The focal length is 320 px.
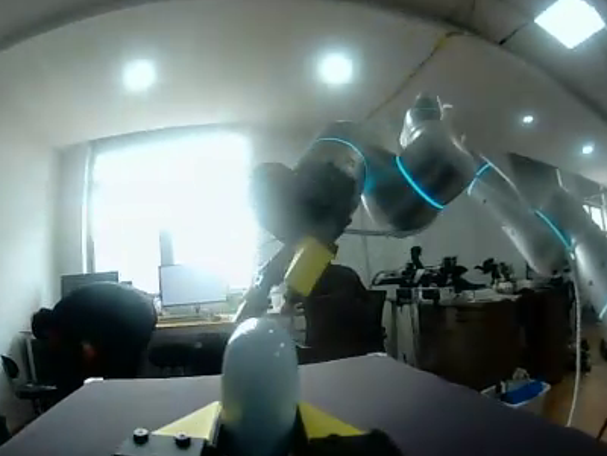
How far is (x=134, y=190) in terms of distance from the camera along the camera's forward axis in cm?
260.6

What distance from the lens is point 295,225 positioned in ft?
1.094

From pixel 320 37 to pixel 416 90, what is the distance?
1122 mm

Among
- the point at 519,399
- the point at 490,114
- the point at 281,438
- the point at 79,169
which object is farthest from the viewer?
the point at 490,114

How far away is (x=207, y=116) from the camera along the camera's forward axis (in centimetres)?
268.6

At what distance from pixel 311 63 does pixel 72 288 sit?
260.4 centimetres

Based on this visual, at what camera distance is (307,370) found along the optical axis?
609 millimetres

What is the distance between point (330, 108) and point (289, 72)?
27.10 inches

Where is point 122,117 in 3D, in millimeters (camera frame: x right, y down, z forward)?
(-1506, -1029, 2342)

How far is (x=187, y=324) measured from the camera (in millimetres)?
1882

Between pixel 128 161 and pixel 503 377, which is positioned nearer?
pixel 503 377

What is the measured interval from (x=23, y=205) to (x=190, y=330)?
1.720m

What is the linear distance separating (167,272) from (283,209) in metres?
2.208

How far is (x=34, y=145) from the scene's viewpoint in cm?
194.2

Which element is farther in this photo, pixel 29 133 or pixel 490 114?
pixel 490 114

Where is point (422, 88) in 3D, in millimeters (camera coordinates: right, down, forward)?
(1103, -1290, 2582)

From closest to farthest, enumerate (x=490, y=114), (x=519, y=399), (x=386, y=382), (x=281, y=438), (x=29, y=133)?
(x=281, y=438)
(x=386, y=382)
(x=519, y=399)
(x=29, y=133)
(x=490, y=114)

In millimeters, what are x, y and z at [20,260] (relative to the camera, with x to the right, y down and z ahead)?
(-2114, 140, 1706)

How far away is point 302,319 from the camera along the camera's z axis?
209.5 centimetres

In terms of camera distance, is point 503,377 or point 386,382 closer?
point 386,382

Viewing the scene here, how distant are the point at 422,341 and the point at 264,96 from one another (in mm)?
2269

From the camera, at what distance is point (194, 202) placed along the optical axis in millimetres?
2708

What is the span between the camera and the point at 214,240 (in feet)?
8.825
